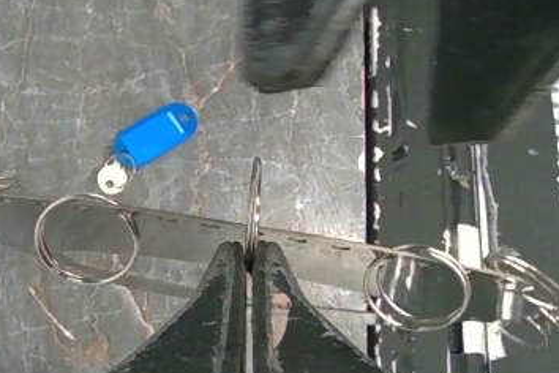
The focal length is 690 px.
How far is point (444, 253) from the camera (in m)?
0.359
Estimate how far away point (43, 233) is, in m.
0.340
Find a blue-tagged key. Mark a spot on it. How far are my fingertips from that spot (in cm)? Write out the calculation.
Where the fingertips would meet: at (249, 257), depth ~ 14.9 cm
Blue-tagged key: at (166, 128), depth ~ 36.7 cm
Ahead = object depth - fingertip depth = 36.7 - 14.9 = 21.8 cm
Right of the fingertips ~ -4.8 cm
Down from the fingertips ~ -4.1 cm
Total distance = sqrt(ahead**2 + right**2 + down**2) = sqrt(21.8**2 + (-4.8)**2 + (-4.1)**2) = 22.7 cm
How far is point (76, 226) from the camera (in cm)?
34.1
